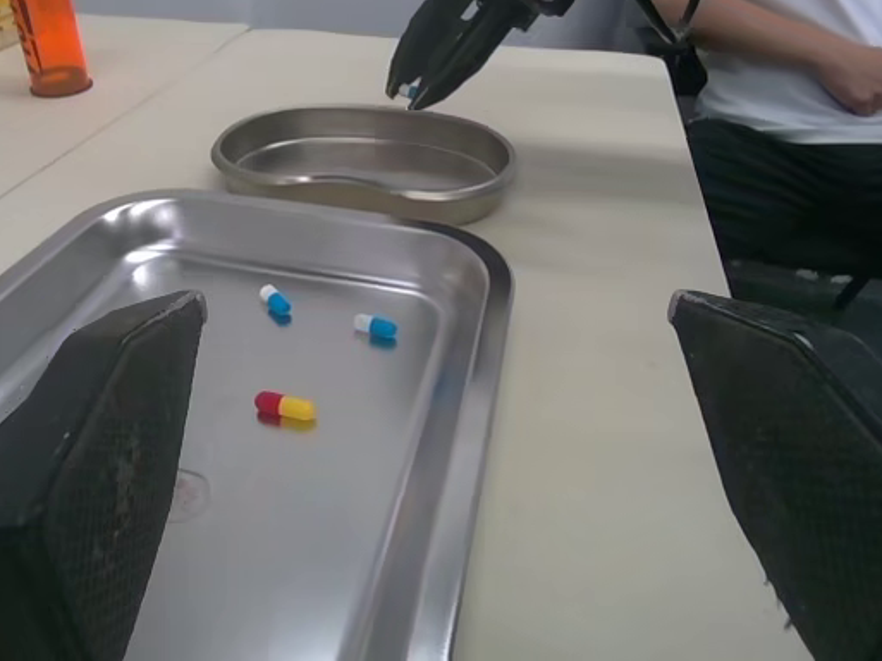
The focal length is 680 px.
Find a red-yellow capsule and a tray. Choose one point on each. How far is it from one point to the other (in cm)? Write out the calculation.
Red-yellow capsule: at (272, 403), depth ~ 24.7 cm
Tray: at (399, 162), depth ~ 42.0 cm
Gap across the image ~ 12.0 cm
Depth gap = 42.0 - 24.7 = 17.3 cm
Total distance = sqrt(gap across the image**2 + depth gap**2) = sqrt(12.0**2 + 17.3**2) = 21.1 cm
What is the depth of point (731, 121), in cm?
105.2
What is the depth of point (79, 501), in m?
0.061
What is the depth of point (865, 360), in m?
0.070
